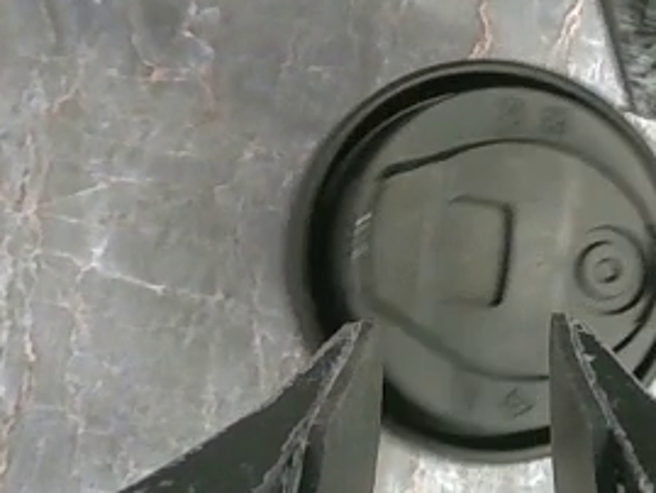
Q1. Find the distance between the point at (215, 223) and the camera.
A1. Around 29.7 centimeters.

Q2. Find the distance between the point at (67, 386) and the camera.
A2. Around 29.3 centimeters.

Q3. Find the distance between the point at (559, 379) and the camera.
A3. Around 12.3 centimeters.

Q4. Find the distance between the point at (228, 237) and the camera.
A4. Around 29.7 centimeters.

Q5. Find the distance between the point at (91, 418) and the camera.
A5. Around 29.3 centimeters.

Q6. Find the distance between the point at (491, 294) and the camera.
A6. Around 19.1 centimeters.

